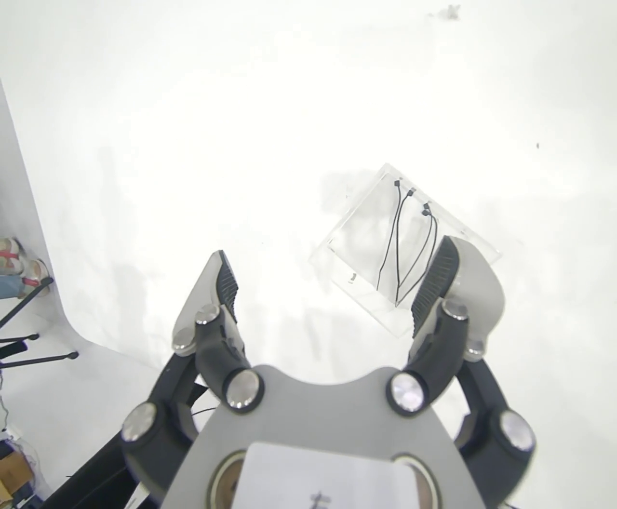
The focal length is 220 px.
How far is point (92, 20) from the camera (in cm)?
21.5
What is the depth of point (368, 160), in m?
0.176
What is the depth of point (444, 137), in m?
0.158
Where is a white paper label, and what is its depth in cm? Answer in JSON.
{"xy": [279, 476], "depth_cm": 4.3}
